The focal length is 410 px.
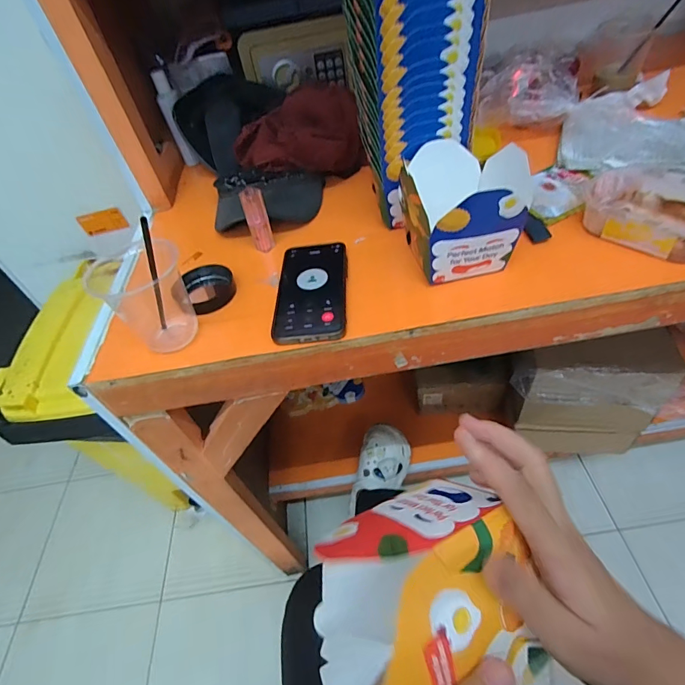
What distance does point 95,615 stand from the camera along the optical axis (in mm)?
1065

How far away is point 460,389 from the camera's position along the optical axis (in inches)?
39.65

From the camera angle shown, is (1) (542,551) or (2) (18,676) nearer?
(1) (542,551)

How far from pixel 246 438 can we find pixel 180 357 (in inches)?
6.00

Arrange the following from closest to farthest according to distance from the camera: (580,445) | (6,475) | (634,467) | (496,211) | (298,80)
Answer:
(496,211), (298,80), (580,445), (634,467), (6,475)

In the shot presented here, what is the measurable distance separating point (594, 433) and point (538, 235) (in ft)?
2.048

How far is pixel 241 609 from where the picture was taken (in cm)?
103.1

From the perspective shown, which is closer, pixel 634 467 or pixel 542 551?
pixel 542 551

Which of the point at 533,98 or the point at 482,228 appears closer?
the point at 482,228

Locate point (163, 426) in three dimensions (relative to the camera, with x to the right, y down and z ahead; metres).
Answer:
(-0.221, 0.104, 0.504)

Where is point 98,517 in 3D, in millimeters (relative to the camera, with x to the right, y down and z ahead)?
(-732, 524, 1223)

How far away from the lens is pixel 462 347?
1.481 feet

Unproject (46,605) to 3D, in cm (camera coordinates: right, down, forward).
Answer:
(-79.8, 71.1, 109.8)

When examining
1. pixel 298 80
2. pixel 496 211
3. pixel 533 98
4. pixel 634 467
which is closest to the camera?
pixel 496 211

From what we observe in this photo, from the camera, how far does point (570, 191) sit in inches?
20.28

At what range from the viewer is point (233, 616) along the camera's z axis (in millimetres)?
1021

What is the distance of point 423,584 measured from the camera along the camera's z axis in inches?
7.94

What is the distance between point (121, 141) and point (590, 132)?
0.660 meters

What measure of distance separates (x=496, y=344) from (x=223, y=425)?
34.1 centimetres

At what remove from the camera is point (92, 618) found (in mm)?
1061

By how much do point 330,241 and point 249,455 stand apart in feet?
1.956

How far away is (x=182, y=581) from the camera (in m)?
1.075

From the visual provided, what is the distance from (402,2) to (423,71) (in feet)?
0.203
